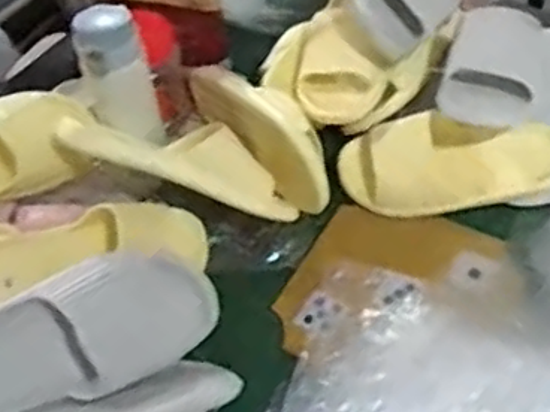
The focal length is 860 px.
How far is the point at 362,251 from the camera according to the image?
0.87 metres

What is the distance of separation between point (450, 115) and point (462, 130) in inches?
0.80

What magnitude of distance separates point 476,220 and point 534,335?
147 mm

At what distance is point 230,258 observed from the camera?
0.91 meters

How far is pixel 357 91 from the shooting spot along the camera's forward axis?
920 millimetres

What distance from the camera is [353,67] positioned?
3.002ft

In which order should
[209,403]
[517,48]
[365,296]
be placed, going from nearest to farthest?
[209,403], [365,296], [517,48]

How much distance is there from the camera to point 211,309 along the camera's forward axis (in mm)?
787

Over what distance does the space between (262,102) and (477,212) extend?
0.25 meters

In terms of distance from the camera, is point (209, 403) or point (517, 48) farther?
point (517, 48)

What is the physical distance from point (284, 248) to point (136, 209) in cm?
16.2

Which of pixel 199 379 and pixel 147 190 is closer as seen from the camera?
pixel 199 379

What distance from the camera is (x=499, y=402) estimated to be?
0.74 m

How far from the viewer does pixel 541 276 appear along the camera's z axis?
0.81m

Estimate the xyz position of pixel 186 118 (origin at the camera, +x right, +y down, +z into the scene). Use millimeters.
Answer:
(-101, -102, 997)

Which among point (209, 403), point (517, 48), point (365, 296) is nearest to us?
point (209, 403)

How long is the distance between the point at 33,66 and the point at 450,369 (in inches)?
23.17

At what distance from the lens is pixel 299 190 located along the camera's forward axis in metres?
0.90

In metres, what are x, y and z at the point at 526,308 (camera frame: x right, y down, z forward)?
(0.236, 0.096, 0.798)

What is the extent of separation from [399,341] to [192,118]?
0.37 meters

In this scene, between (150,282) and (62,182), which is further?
(62,182)

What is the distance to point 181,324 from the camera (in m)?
0.78

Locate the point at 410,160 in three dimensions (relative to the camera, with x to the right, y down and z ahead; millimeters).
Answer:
(142, -48, 887)
